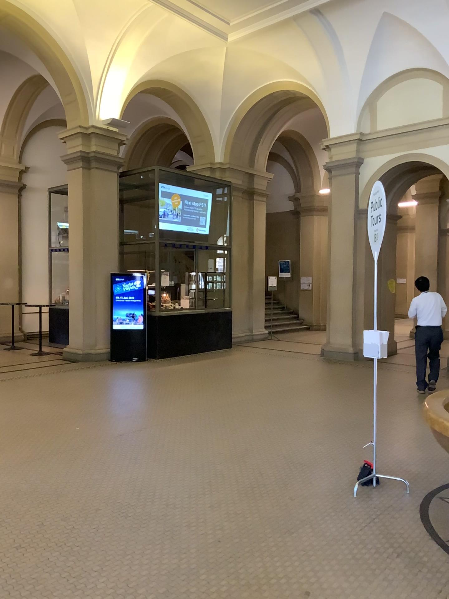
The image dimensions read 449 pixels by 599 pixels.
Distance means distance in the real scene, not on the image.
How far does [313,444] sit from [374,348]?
144cm

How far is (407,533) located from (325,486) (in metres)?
0.79

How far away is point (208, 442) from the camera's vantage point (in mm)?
4988

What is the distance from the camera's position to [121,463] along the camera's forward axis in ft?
14.6

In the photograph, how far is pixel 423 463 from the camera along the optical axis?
4.46 meters

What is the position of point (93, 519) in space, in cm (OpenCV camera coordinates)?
(-90, 156, 343)

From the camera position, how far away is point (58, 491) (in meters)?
3.85

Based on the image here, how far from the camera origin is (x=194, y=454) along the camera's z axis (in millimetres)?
4676

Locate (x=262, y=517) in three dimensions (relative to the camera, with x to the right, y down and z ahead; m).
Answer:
(0.27, 1.56, 3.47)

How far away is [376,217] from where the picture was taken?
4172 millimetres

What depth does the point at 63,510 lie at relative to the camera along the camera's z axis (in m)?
3.56

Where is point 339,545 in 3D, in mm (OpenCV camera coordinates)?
(725, 1582, 3121)

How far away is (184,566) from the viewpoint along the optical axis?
9.45 ft

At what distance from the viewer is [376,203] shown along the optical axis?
13.6ft
